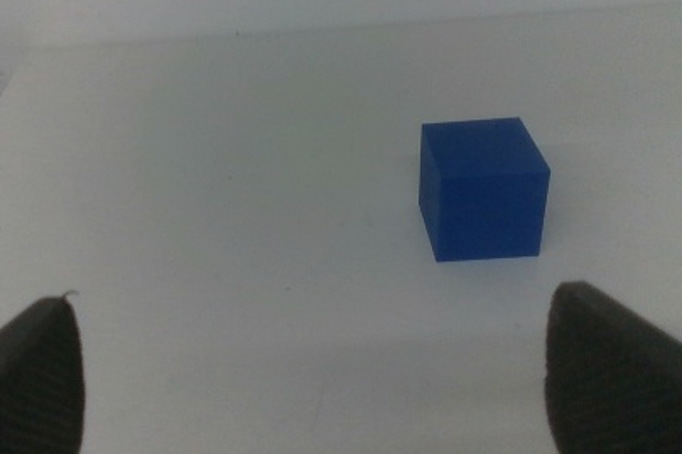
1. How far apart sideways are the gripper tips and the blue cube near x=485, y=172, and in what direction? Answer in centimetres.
Best guess: 8.6 cm right.
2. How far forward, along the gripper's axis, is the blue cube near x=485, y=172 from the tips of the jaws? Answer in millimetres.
Approx. 221 mm.
